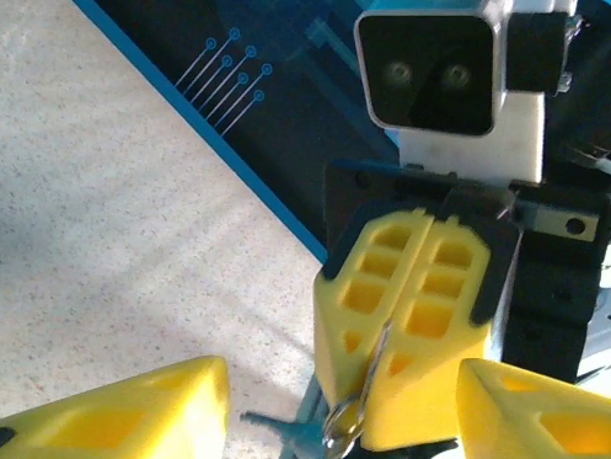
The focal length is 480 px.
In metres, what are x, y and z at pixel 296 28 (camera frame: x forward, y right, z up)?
(0.708, -0.013, 0.302)

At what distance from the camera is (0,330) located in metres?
0.358

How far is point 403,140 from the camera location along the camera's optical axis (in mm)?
180

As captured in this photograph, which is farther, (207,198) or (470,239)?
(207,198)

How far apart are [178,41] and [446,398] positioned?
2.546ft

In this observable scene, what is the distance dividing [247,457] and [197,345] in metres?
0.112

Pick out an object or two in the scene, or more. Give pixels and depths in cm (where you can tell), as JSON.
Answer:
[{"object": "key", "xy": [378, 357], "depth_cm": 11.8}, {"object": "wire ring", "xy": [352, 419]}]

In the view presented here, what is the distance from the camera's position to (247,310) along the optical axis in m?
0.564

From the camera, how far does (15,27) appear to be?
579 mm

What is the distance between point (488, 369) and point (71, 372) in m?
0.368

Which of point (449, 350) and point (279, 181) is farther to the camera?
point (279, 181)

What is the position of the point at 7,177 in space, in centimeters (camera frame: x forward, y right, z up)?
(44.2, -26.6, 4.7)

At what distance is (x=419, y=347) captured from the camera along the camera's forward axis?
117mm

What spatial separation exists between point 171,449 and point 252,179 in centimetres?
72.3

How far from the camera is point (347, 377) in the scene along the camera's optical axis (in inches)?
4.59

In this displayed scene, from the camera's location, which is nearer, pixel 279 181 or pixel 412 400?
pixel 412 400

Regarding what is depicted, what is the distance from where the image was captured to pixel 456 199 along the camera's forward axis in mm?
152

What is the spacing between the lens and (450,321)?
0.395 feet
